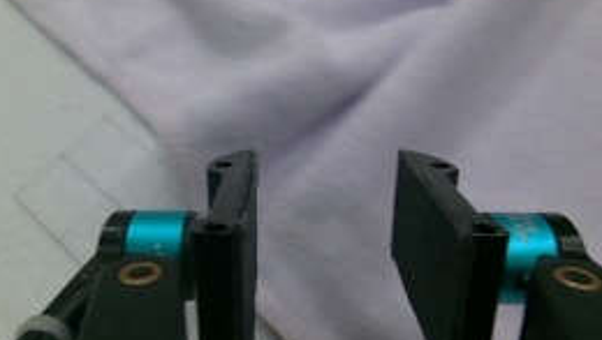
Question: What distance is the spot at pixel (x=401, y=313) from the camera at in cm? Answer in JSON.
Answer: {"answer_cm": 13.6}

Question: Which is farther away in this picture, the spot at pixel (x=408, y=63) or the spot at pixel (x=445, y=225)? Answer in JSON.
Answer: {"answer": "spot at pixel (x=408, y=63)"}

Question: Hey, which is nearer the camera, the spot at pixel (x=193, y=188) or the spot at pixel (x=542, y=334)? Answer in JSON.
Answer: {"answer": "spot at pixel (x=542, y=334)"}

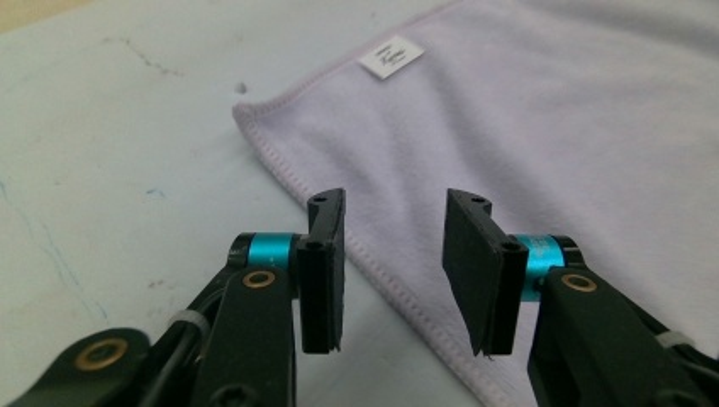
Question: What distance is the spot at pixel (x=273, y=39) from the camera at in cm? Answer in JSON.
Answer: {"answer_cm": 18.0}

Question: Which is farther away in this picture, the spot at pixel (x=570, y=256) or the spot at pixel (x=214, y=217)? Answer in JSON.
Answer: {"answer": "spot at pixel (x=214, y=217)"}

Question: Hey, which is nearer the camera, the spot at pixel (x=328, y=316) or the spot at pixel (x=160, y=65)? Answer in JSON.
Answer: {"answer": "spot at pixel (x=328, y=316)"}

